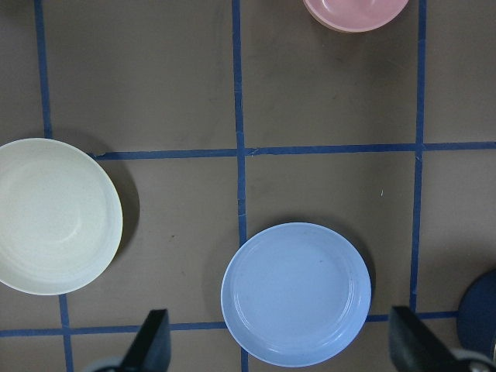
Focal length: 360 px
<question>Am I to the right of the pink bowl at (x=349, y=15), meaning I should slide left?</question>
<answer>no</answer>
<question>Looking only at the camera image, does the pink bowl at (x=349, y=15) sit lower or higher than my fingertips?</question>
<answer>In the camera image, the pink bowl at (x=349, y=15) appears higher than the fingertips.</answer>
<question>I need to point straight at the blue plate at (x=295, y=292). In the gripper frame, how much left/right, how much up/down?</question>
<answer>Move the gripper 5 centimeters to the right and 13 centimeters down.</answer>
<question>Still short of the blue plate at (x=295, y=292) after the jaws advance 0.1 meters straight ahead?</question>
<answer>yes</answer>
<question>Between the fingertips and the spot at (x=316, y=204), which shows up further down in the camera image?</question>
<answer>In the camera image, the fingertips appear further down.</answer>
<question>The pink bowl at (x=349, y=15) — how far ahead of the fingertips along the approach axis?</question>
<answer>About 32 centimeters.</answer>
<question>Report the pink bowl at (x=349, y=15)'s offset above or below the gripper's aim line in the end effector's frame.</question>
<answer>In the end effector's frame, the vertical correction needed to align with the pink bowl at (x=349, y=15) is 24 centimeters up.</answer>
